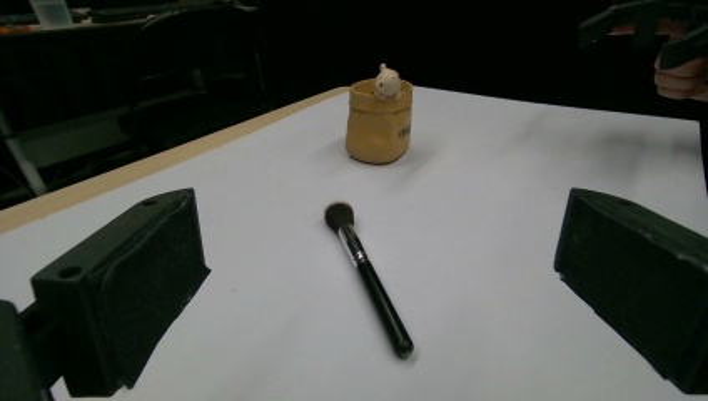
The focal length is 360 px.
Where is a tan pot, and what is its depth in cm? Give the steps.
Position in the image: (379, 117)
Edges: (347, 119), (410, 123)
Size in the image = √((410 − 347)² + (123 − 119)²) = 63 px
Actual size ≈ 7.2 cm
Depth = focal length × actual size / size in the image = 360 × 7.2 / 63 = 41.1 cm
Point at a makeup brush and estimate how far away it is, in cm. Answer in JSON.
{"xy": [339, 213], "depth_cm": 30.6}
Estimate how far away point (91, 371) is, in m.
0.060
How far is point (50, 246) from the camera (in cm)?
30.1
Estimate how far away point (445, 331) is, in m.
0.220
